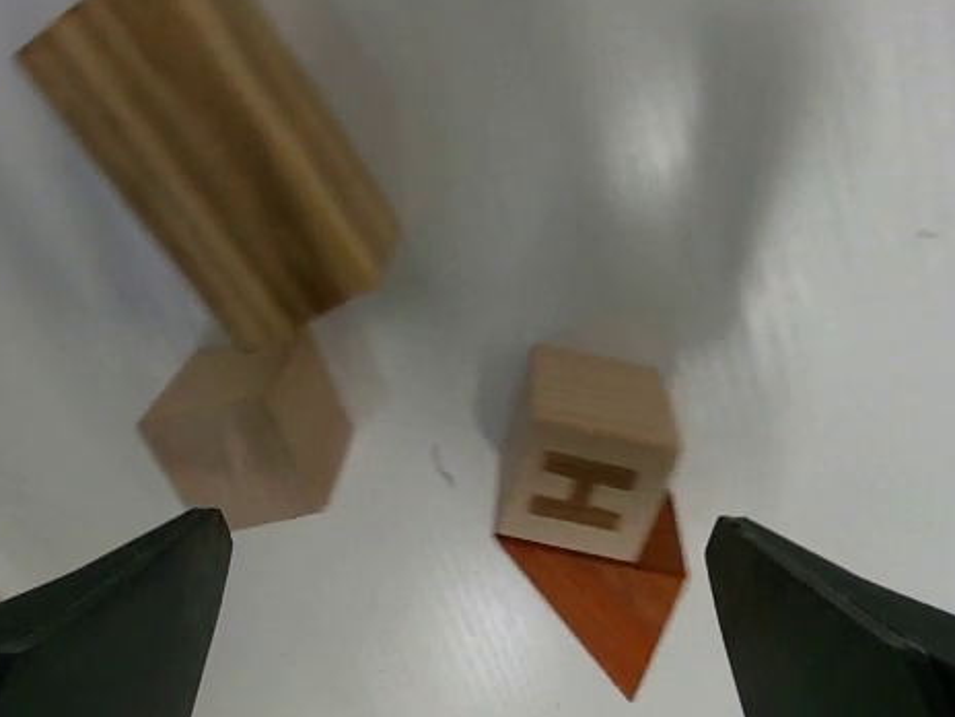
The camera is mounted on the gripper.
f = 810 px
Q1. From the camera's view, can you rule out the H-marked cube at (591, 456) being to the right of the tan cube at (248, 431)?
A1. no

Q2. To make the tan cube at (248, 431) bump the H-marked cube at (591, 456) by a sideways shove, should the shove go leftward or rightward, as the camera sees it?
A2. rightward

